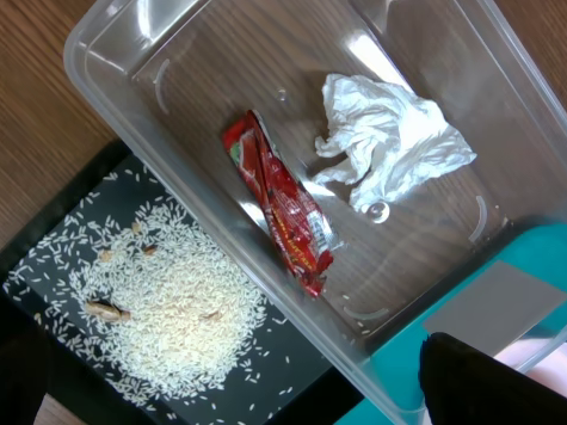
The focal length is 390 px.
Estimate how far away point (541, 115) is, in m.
0.289
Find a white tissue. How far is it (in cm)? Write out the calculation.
Location: (396, 139)
Edges: (388, 200), (403, 88)
Size in pixels = √((403 − 388)² + (200 − 88)²) = 113 px
Actual size ≈ 7.8 cm
Depth = focal length × actual size / size in pixels = 390 × 7.8 / 113 = 26.9 cm
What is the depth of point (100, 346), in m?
0.320
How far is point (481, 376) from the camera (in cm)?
7.3
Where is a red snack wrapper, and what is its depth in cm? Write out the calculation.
Location: (299, 223)
Edges: (242, 118), (322, 272)
Size in pixels = √((322 − 242)² + (272 − 118)²) = 174 px
Actual size ≈ 12.9 cm
Depth = focal length × actual size / size in pixels = 390 × 12.9 / 174 = 28.9 cm
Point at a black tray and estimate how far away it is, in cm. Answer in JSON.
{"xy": [316, 405], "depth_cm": 33.1}
